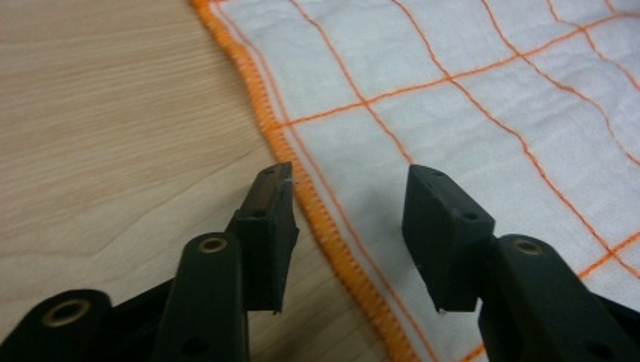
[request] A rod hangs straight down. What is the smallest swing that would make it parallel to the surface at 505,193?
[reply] 89 degrees
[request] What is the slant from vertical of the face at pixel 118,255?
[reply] 90 degrees
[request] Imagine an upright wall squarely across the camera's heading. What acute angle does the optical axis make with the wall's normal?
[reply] 61 degrees
